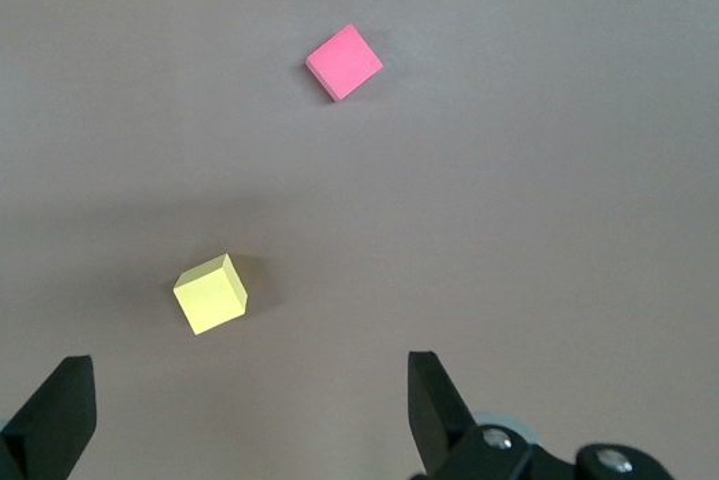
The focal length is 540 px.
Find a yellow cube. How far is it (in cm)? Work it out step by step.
Location: (211, 294)
Edges: (181, 308), (240, 280)
Apparent size = √((240 − 181)² + (308 − 280)²) = 65 px
Physical size ≈ 7.3 cm
Depth = focal length × physical size ÷ apparent size = 540 × 7.3 ÷ 65 = 60.6 cm
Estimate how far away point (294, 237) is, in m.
0.65
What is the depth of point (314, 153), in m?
0.64
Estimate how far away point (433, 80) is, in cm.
62.9
